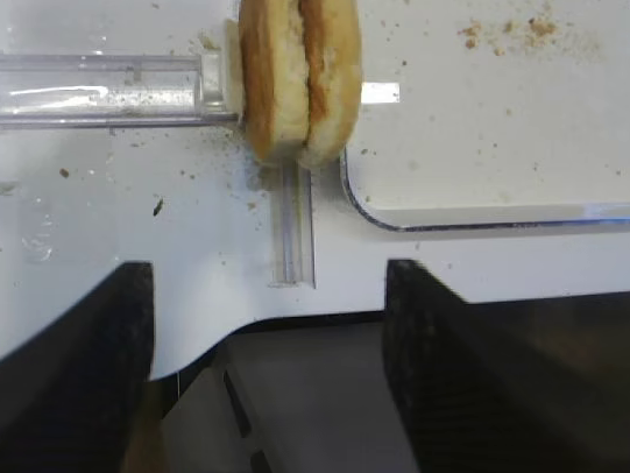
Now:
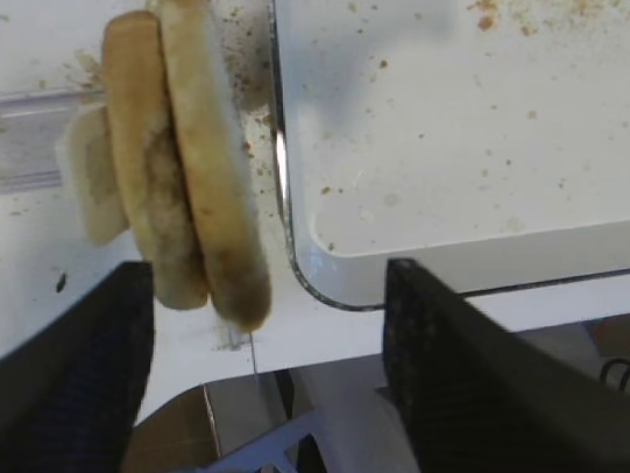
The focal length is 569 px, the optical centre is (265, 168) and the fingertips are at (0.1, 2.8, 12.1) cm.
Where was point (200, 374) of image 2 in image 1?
[255, 311]
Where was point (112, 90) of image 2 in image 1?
out of view
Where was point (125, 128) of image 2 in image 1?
out of view
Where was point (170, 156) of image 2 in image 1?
[300, 13]
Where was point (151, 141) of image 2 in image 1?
out of view
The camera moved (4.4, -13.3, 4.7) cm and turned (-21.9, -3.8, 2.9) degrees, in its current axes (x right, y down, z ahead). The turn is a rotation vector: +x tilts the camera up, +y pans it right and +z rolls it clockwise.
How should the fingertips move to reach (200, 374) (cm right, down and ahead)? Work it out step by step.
In image 1: (255, 311)
Lens distortion: small
Without the rotation = (255, 311) rotated by (21.9, 3.8, -2.9) degrees = (295, 90)
Shift in y = 90 - 374 = -284 px
Pixels from centre = 90 - 168 = -78 px
Depth = (focal length * move down - pixels from centre * move ahead) / shift = (569 * (-13.3) - (-78) * 4.7) / (-284) = (-7567.7 - (-366.6)) / (-284) = -7201.1 / (-284) = 25.4 cm
Right of the camera = (x - centre x) * depth / focal length = (200 - 265) * 25.4 / 569 = -2.9 cm
Down from the camera = (y - centre y) * depth / focal length = (374 - 168) * 25.4 / 569 = 9.2 cm
Offset = (right, down, depth) - fingertips = (-2.9, 9.2, 25.4) - (0.1, 2.8, 12.1) = (-3.0, 6.4, 13.3) cm
Would closing now pinch that exact spot? no
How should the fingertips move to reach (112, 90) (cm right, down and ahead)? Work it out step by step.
In image 1: out of view, so can't triangulate
Estimated depth: about 13.4 cm
Right of the camera = (x - centre x) * depth / focal length = (112 - 265) * 13.4 / 569 = -3.6 cm
Down from the camera = (y - centre y) * depth / focal length = (90 - 168) * 13.4 / 569 = -1.8 cm
Offset = (right, down, depth) - fingertips = (-3.6, -1.8, 13.4) - (0.1, 2.8, 12.1) = (-3.7, -4.6, 1.3) cm
Would closing now pinch that exact spot? no
